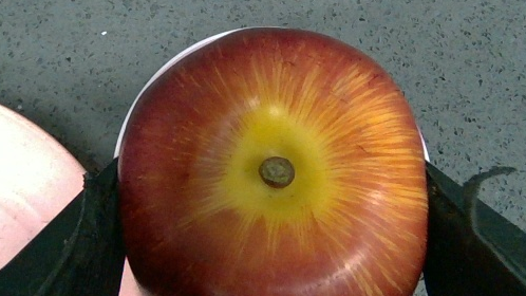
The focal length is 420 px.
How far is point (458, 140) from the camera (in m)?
0.214
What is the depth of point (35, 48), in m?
0.219
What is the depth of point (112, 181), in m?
0.085
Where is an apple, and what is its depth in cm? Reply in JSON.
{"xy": [273, 181], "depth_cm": 7.9}
